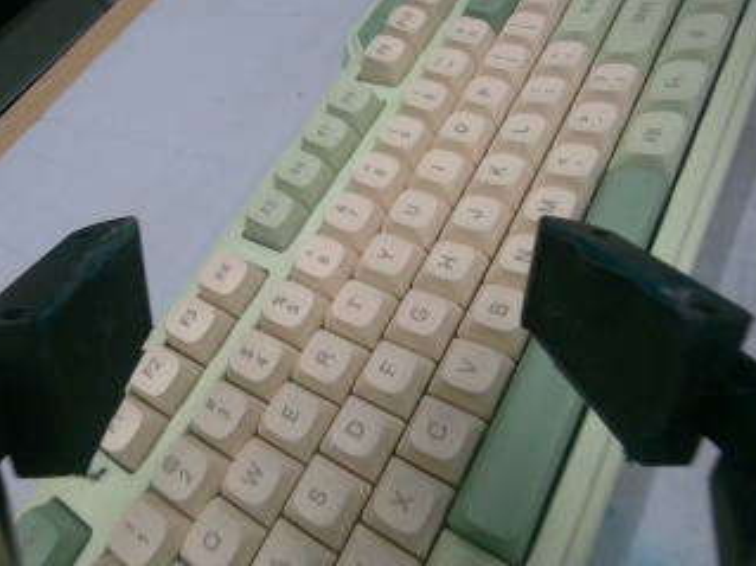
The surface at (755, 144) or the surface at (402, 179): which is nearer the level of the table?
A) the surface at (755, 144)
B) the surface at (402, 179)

A) the surface at (755, 144)

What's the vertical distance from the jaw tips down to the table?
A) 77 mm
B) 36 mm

A) 77 mm

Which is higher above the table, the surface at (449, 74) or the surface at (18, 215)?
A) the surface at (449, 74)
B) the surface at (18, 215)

A) the surface at (449, 74)

